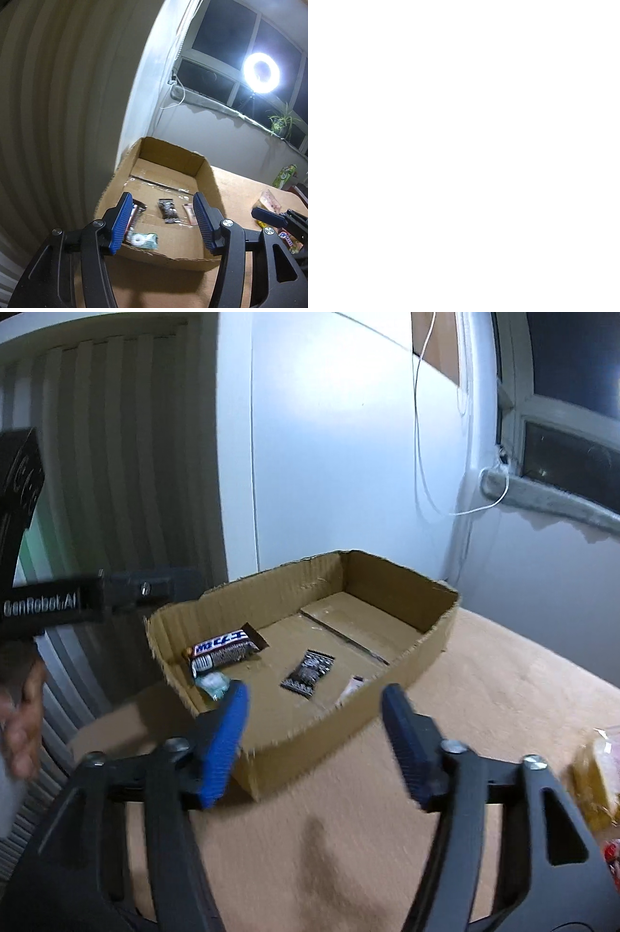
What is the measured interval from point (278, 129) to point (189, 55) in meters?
1.13

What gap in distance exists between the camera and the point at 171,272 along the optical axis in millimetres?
147

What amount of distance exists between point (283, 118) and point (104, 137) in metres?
1.16

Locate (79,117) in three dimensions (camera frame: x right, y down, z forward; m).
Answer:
(-0.098, -0.048, 0.168)

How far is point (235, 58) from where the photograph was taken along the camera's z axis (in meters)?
1.16

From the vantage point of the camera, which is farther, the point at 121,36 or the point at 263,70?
the point at 263,70

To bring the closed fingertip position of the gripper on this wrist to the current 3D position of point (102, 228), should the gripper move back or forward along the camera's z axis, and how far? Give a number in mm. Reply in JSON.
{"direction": "back", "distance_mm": 56}

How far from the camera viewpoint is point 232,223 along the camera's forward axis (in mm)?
71

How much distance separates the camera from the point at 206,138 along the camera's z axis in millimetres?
844

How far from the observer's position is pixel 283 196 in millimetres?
418

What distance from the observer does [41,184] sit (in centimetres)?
21.2

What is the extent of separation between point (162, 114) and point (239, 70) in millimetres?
1209

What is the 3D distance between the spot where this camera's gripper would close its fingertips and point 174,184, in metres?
0.19

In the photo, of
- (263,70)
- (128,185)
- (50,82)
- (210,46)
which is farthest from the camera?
(210,46)

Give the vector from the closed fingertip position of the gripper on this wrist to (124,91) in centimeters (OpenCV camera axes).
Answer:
(-4.0, -10.6, 1.7)

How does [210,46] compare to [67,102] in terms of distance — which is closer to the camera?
[67,102]

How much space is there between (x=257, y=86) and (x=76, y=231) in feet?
3.53

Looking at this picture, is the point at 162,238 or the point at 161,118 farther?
the point at 161,118

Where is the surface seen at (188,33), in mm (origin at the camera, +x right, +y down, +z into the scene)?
(338, -1269, 1103)

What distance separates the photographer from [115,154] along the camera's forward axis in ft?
0.61

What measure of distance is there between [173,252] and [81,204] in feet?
0.65

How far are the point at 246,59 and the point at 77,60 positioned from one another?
0.99 m

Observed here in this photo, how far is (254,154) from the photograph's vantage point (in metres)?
0.84

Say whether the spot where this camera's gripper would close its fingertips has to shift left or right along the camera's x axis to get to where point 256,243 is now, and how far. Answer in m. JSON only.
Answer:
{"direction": "right", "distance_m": 0.051}

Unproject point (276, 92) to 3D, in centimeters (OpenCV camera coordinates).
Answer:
(119.4, -62.1, 94.6)

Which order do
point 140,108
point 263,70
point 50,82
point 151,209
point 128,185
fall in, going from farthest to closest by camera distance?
point 263,70 > point 140,108 > point 128,185 > point 151,209 > point 50,82

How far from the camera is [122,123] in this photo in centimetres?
16.5
